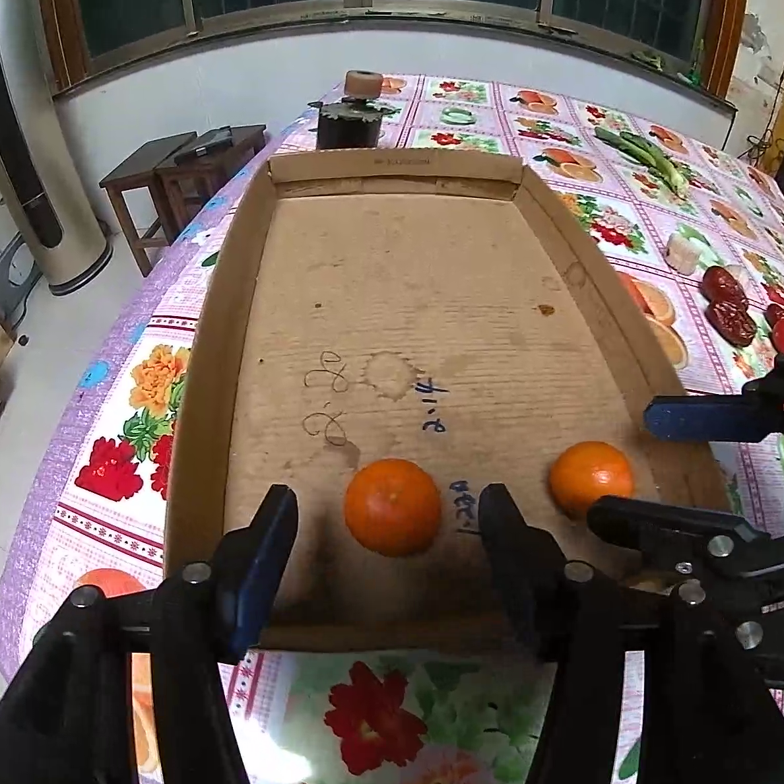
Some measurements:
The cardboard tray or the orange at column 391, row 499: which one is nearer the camera? Return JSON.
Answer:
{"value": "orange"}
What would you say the width of the orange at column 391, row 499 is (centimetres)? Return JSON.
Answer:
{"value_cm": 3.2}
What is the true 3D distance from the cardboard tray at column 368, row 276 to the orange at column 391, row 499 (centimetres)? Return JSON.
Answer:
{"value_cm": 14.3}
